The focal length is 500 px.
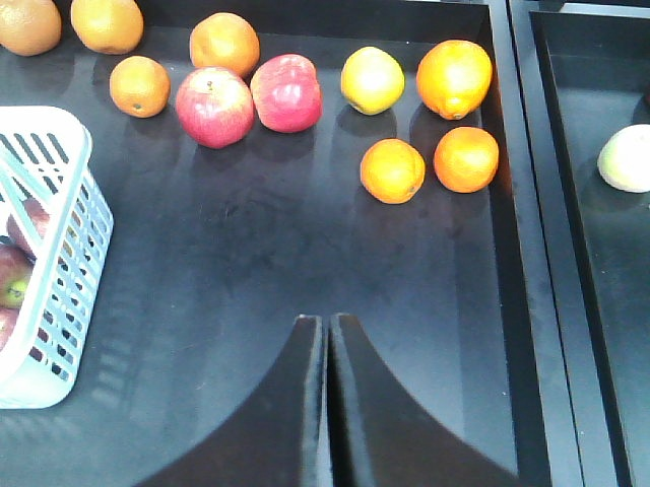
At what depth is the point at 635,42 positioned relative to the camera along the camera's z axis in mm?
712

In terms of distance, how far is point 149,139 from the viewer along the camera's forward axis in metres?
0.656

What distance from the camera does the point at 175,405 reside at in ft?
1.578

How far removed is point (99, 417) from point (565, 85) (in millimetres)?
698

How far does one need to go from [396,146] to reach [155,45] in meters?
0.424

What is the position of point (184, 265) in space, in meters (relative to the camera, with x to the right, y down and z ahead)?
(-0.160, 0.043, 0.560)

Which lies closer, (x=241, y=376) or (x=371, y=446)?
(x=371, y=446)

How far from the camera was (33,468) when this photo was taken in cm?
45.0

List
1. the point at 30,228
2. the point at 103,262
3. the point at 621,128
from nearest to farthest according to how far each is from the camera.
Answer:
the point at 30,228 < the point at 103,262 < the point at 621,128

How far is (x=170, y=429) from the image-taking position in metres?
0.470

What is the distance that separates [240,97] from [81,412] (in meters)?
0.370

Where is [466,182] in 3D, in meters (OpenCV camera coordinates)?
(0.156, -0.050, 0.571)

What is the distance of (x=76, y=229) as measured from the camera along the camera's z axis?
18.86 inches

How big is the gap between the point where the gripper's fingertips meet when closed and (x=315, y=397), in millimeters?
38

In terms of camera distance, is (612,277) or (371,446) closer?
(371,446)

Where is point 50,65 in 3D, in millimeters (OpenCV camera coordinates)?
(-400, -232, 729)

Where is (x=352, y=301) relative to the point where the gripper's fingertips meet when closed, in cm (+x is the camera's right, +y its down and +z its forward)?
(2.6, 5.0, 41.7)

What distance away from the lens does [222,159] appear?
25.14 inches

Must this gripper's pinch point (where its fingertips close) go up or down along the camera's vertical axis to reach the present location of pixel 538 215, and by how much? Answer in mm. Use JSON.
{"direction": "up", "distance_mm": 41}

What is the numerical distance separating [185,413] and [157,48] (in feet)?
1.745

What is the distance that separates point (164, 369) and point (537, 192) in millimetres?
421

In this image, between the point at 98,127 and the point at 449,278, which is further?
the point at 98,127

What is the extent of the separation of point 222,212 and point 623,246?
457 mm

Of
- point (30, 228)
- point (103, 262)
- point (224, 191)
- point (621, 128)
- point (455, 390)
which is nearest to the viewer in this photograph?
point (30, 228)

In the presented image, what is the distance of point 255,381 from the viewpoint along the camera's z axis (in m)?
0.493

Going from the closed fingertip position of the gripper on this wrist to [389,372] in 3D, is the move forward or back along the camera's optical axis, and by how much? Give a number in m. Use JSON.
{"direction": "back", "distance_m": 0.031}

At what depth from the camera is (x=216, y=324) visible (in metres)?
0.523
